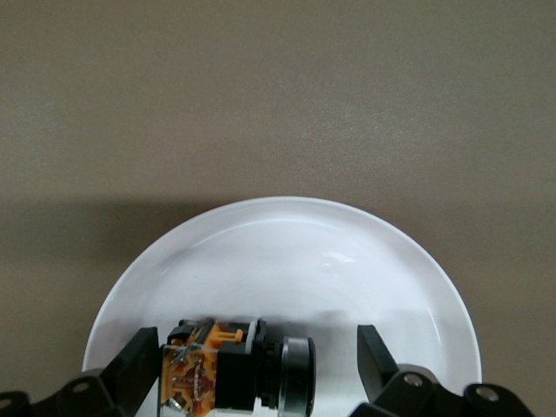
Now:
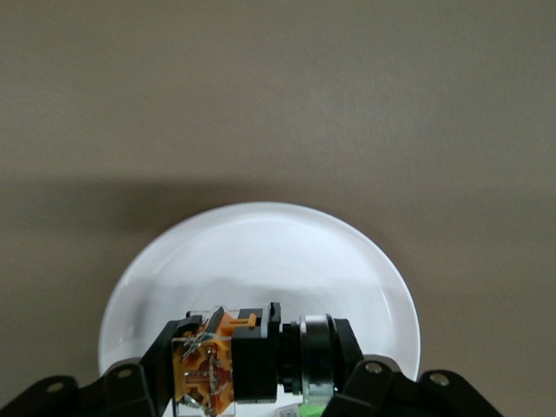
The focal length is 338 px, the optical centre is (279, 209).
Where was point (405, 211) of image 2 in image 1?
[455, 212]
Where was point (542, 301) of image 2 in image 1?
out of view
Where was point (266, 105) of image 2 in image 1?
[282, 84]
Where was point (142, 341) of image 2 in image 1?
hidden
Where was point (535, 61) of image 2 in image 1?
out of view
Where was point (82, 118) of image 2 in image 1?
[65, 104]
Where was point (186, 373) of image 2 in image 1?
moved
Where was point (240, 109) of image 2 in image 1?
[251, 90]
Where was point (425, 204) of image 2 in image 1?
[480, 203]
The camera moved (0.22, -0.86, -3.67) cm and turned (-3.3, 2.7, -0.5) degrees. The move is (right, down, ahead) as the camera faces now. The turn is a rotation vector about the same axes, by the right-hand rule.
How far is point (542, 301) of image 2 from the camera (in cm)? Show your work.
Same point in image 1: out of view, so can't triangulate
Estimated depth ≈ 22.0 cm
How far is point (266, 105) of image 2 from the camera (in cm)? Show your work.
Same point in image 1: (282, 84)
Lens distortion: small
Without the rotation = (282, 84) rotated by (3.3, -2.7, 0.5) degrees = (267, 61)
Shift in y = 61 - 105 = -44 px
Pixels from centre = 61 - 209 = -148 px
Depth = (focal length · move down - pixels from centre · move ahead) / shift = (338 · (-0.86) - (-148) · (-3.67)) / (-44) = (-290.68 - 543.16) / (-44) = -833.84 / (-44) = 19.0 cm
